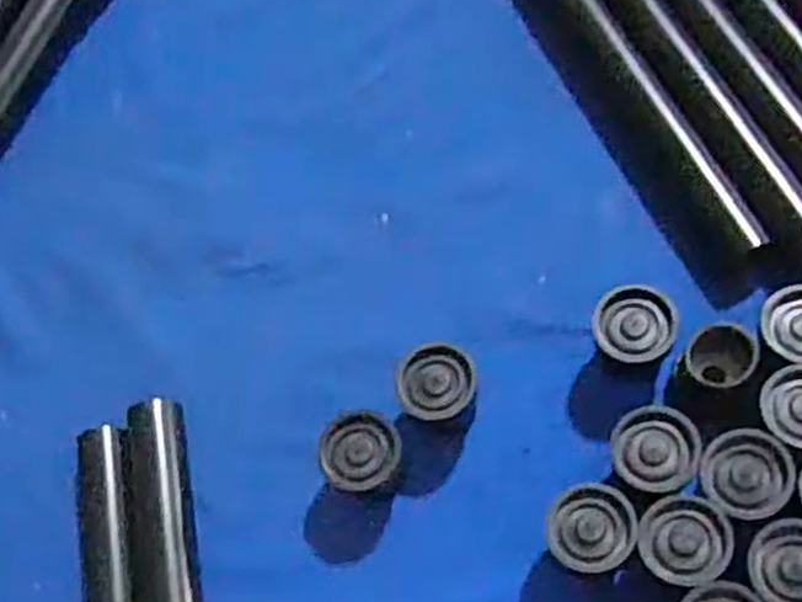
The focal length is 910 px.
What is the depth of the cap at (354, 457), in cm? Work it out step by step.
Endpoints: (317, 452), (402, 452)
Actual size ~ 3.6 cm
Apparent size = 402 - 317 = 85 px
Distance from the camera = focal length * actual size / apparent size = 910 * 3.6 / 85 = 38.5 cm
